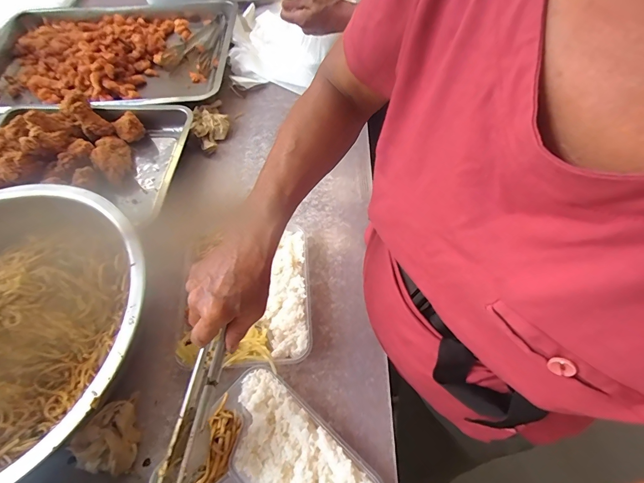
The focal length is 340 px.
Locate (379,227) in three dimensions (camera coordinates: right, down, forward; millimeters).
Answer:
(53, -13, 323)

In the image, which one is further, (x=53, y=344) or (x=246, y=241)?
(x=53, y=344)

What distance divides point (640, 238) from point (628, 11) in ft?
0.288

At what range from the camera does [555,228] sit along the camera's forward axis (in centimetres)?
17.8

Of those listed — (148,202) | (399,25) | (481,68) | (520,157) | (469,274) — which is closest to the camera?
(520,157)

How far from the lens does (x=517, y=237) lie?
197 mm

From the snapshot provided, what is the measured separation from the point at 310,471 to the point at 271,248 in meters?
0.248

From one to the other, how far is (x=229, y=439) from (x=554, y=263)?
37.5 cm

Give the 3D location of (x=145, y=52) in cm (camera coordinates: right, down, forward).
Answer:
(-39.2, -42.0, 76.0)

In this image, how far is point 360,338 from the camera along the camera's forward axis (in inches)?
18.57

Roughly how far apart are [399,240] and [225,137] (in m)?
0.488

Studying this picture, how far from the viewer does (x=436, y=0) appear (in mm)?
212

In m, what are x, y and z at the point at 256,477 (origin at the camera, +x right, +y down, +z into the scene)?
(-0.071, 0.256, 0.368)

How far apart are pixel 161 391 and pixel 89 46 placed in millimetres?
716

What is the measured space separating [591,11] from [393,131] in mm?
144

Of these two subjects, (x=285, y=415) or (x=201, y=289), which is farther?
(x=285, y=415)

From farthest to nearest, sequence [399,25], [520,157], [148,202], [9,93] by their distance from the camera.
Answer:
[9,93], [148,202], [399,25], [520,157]

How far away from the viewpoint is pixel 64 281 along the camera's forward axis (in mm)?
451

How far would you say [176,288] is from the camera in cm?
50.3

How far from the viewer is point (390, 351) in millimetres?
422

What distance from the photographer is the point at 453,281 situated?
249mm

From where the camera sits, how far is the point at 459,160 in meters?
0.217

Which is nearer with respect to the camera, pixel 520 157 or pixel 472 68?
pixel 520 157
